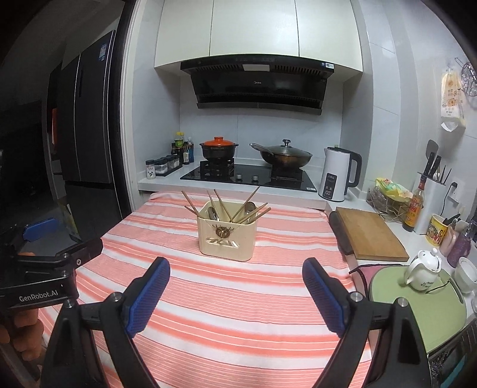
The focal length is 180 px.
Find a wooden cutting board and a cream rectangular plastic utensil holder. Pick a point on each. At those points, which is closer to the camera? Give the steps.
Wooden cutting board: at (373, 241), depth ≈ 45.1 cm
Cream rectangular plastic utensil holder: at (221, 239), depth ≈ 49.7 cm
Compare the depths: 45.1 < 49.7
Closer to the camera: wooden cutting board
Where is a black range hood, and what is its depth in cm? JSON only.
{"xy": [283, 82], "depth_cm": 93.4}
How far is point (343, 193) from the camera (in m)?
0.764
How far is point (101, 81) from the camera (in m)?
0.681
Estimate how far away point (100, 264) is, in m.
0.439
